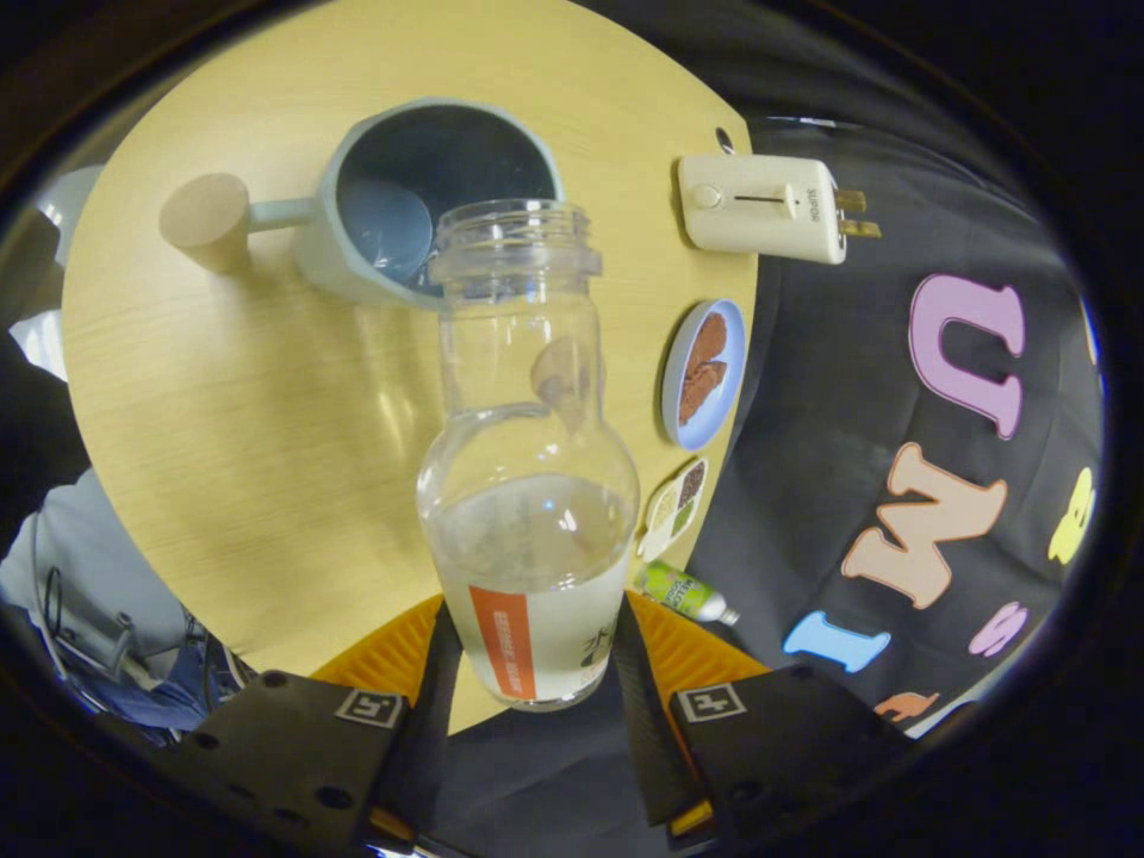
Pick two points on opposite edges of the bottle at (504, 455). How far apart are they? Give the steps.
Real span ~ 5.1 cm
Edge pixels: (427, 455), (629, 455)
Span in the image = 629 - 427 = 202 px
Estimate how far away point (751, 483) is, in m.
0.78
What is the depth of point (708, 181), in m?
0.27
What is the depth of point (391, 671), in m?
0.08
